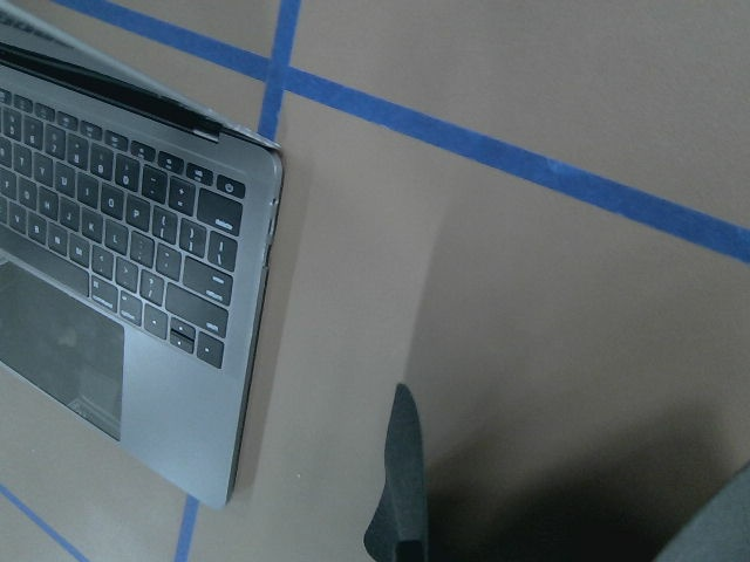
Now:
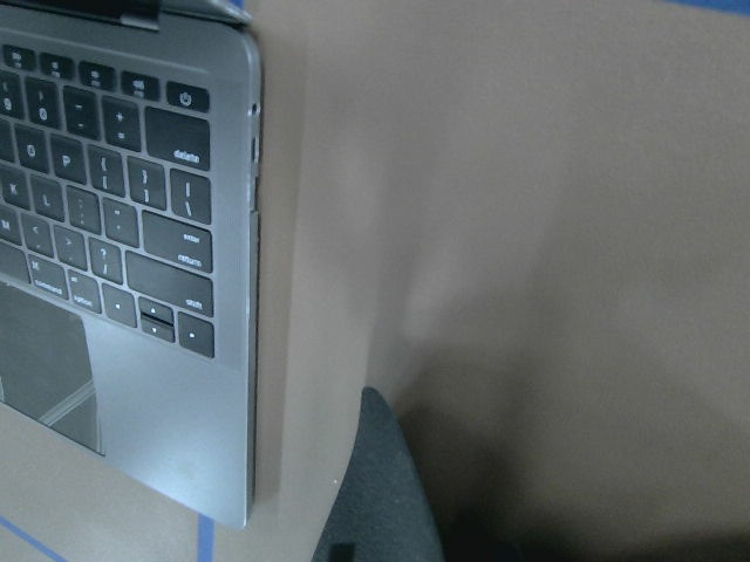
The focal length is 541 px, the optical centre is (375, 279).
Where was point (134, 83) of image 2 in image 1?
[195, 172]
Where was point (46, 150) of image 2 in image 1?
[122, 204]
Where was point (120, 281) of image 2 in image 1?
[159, 304]
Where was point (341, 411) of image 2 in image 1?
[308, 419]
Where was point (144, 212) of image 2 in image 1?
[187, 257]
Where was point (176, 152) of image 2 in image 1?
[217, 220]
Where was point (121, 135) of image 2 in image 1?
[180, 203]
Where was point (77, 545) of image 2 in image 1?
[77, 521]
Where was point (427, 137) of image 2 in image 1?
[383, 235]
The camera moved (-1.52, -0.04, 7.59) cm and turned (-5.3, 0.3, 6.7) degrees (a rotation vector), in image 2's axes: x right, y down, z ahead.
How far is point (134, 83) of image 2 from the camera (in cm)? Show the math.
Match in image 1: (195, 172)
Lens distortion: small
With the camera's turn undone = (195, 172) rotated by (5.3, -0.3, -6.7) degrees = (174, 141)
Shift in y = 141 − 83 = 58 px
Pixels from centre = 141 − 279 = -138 px
Depth = (focal length × move down − pixels from centre × move ahead) / shift = (541 × (-0.04) − (-138) × 7.59) / 58 = (-21.64 − (-1047.42)) / 58 = 1025.78 / 58 = 17.7 cm
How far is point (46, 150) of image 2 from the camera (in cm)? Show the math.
Match in image 1: (122, 204)
Lens distortion: small
With the camera's turn undone = (122, 204) rotated by (5.3, -0.3, -6.7) degrees = (105, 183)
Shift in x = 105 − 46 = 59 px
Pixels from centre = 105 − 375 = -270 px
Depth = (focal length × move right − pixels from centre × move ahead) / shift = (541 × (-1.52) − (-270) × 7.59) / 59 = (-822.32 − (-2049.3)) / 59 = 1226.98 / 59 = 20.8 cm
